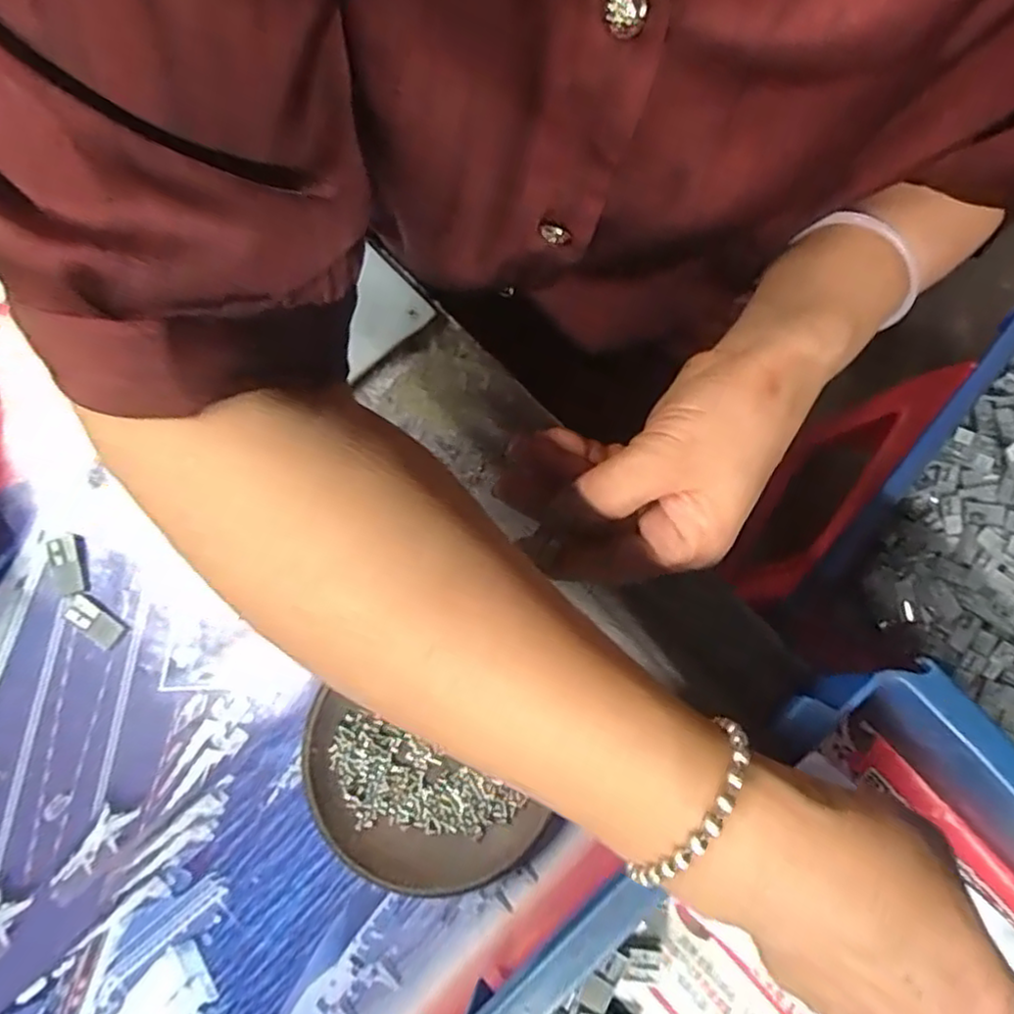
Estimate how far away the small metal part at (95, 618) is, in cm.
31.8
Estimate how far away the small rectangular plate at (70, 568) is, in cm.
32.2
